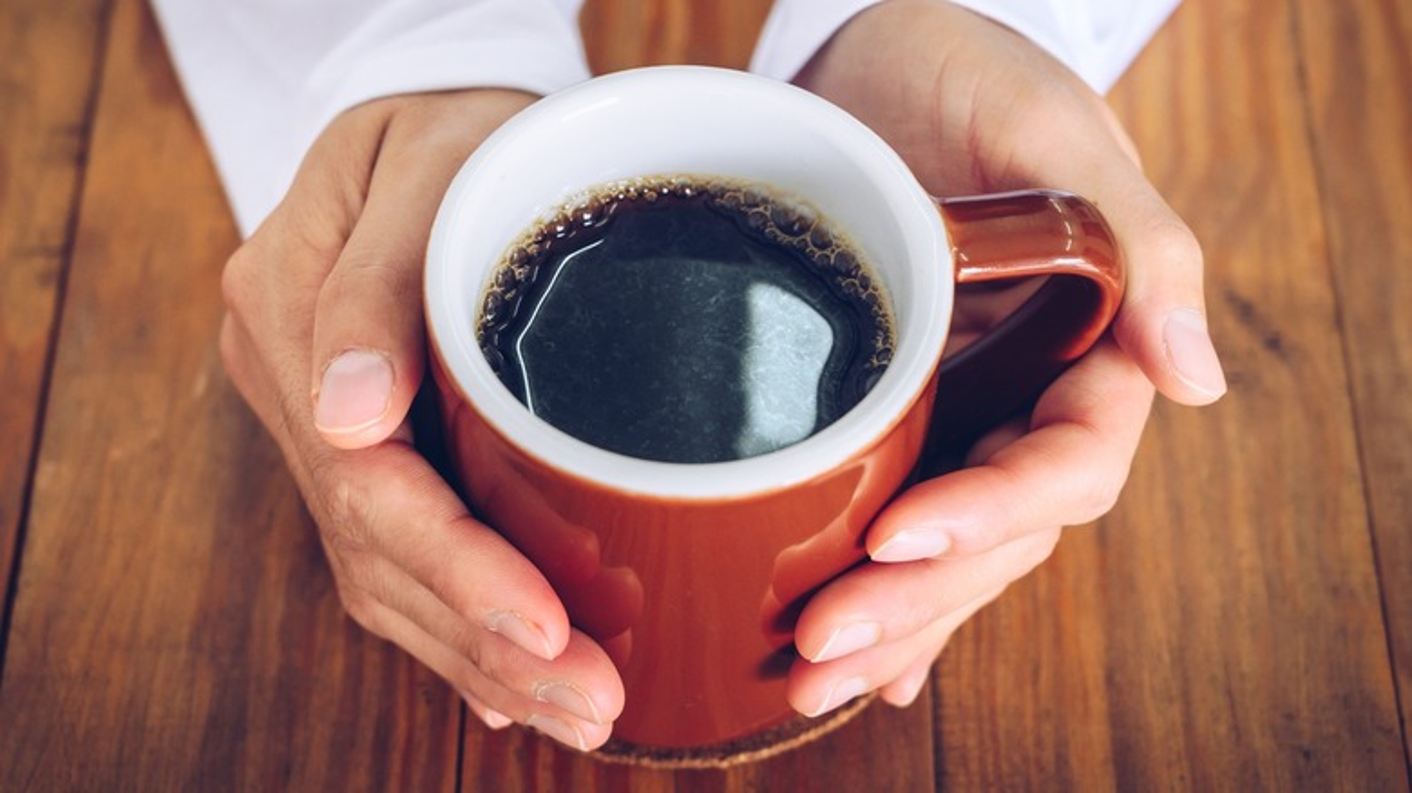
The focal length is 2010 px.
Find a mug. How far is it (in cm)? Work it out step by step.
Position in the image: (779, 507)
Opposite edges: (567, 611), (904, 165)
Span in the image = sqrt((904 - 567)^2 + (611 - 165)^2) = 559 px
True span: about 9.6 cm
Distance = focal length * true span / span in the image = 2010 * 9.6 / 559 = 34.5 cm
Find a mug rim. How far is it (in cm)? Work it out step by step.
Position in the image: (674, 475)
Opposite edges: (424, 290), (949, 301)
Span in the image = sqrt((949 - 424)^2 + (301 - 290)^2) = 525 px
True span: about 8.6 cm
Distance = focal length * true span / span in the image = 2010 * 8.6 / 525 = 32.9 cm
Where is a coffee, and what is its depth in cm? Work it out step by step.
Position in the image: (685, 321)
Opposite edges: (482, 314), (891, 328)
Span in the image = sqrt((891 - 482)^2 + (328 - 314)^2) = 409 px
True span: about 7.4 cm
Distance = focal length * true span / span in the image = 2010 * 7.4 / 409 = 36.4 cm
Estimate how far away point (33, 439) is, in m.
0.450
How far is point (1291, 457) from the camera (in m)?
0.454
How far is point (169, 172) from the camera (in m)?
0.486
